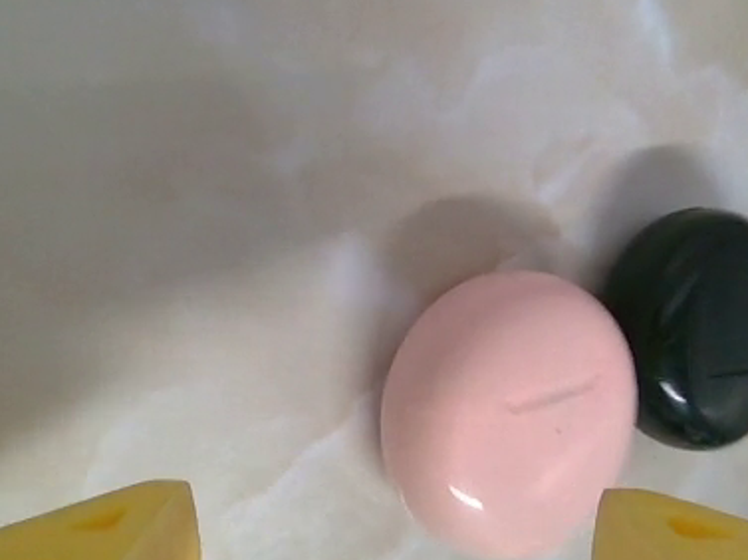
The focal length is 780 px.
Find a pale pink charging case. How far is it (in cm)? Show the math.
Location: (512, 392)
Edges: (462, 548), (553, 277)
Size in pixels = √((553 − 462)² + (548 − 277)²) = 286 px
Real size ≈ 4.7 cm
Distance = focal length × real size ÷ size in pixels = 780 × 4.7 ÷ 286 = 12.8 cm
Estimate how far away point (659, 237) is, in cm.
15.2
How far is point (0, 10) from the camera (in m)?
0.102
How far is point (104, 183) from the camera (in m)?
0.110
